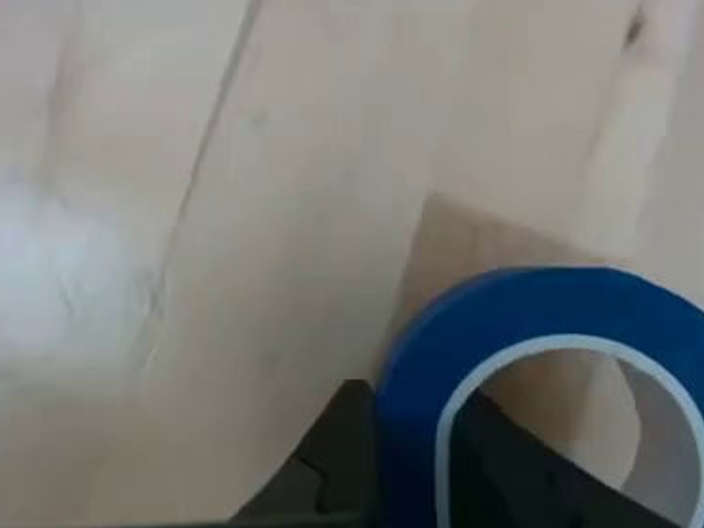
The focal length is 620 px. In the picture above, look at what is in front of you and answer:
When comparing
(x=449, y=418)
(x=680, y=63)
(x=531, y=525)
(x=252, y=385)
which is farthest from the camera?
(x=680, y=63)

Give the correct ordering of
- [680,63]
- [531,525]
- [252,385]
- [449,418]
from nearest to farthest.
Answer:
1. [531,525]
2. [449,418]
3. [252,385]
4. [680,63]

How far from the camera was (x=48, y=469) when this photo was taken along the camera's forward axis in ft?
0.348

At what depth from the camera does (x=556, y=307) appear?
0.331ft

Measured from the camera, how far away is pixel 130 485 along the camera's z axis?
109mm

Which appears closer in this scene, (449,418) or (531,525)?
(531,525)

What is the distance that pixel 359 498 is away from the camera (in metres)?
0.064

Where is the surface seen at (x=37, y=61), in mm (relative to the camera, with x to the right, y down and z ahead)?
(-54, -35, 109)

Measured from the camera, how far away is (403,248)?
4.76 inches

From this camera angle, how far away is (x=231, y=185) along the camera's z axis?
11.5cm

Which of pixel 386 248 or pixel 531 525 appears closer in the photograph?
pixel 531 525

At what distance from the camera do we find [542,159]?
0.128 m

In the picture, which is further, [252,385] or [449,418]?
[252,385]

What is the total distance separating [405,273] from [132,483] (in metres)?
0.063

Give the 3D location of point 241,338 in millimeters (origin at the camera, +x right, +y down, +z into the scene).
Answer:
(-20, 14, 114)

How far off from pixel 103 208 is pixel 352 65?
0.053 meters

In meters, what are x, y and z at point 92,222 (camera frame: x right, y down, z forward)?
(-0.045, -0.007, 0.110)

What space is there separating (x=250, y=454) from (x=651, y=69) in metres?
0.116

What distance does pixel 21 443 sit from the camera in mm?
106

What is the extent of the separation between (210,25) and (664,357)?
0.325 feet

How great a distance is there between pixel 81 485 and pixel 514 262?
0.092 meters

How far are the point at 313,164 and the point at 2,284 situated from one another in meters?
0.058

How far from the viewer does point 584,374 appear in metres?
0.127
